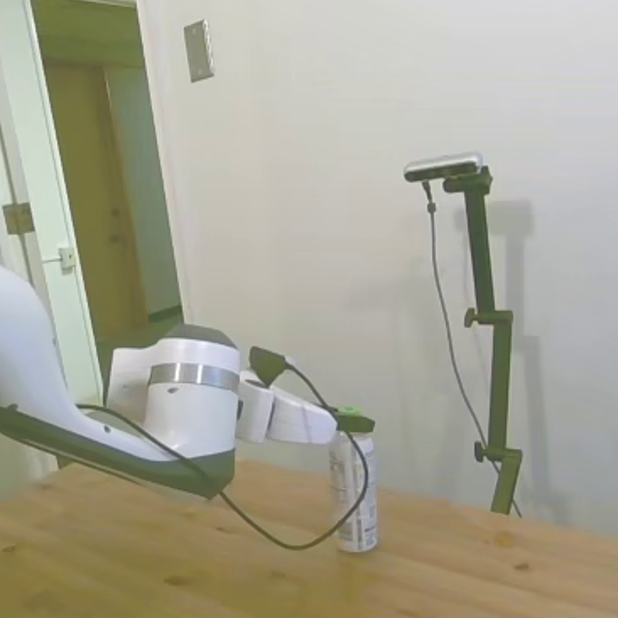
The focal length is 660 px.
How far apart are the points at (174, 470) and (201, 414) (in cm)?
6.1
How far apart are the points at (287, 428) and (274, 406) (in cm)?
2.9
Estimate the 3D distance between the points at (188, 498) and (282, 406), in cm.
15.6
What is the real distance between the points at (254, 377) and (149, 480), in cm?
21.2
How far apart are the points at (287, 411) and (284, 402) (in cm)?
1.0
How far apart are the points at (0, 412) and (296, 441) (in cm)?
33.1
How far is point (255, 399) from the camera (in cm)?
73.8
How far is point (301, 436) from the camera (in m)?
0.743
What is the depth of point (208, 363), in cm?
66.6
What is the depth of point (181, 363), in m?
0.664
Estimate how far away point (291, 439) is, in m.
0.741
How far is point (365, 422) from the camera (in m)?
0.857
